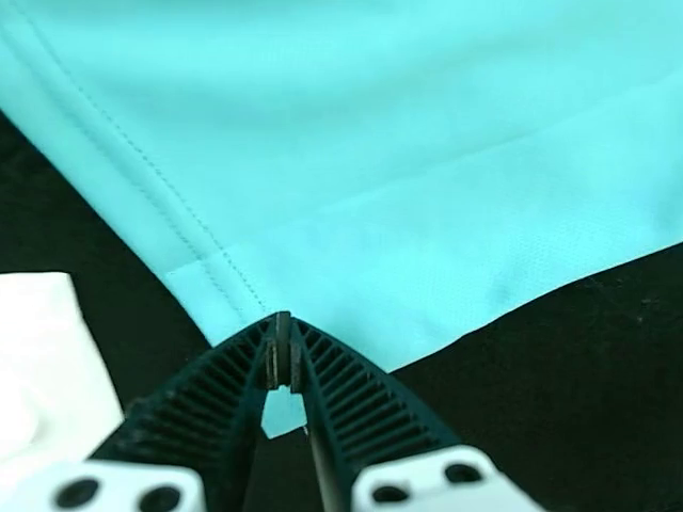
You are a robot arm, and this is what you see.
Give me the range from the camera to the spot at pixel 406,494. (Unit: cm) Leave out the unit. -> 7.3
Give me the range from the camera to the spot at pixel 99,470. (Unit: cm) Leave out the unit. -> 7.3
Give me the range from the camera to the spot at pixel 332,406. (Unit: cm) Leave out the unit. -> 9.5
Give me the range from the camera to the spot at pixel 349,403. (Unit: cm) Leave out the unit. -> 9.5
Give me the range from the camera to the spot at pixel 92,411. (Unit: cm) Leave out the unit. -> 18.1
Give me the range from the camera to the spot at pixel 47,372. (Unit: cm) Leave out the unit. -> 17.4
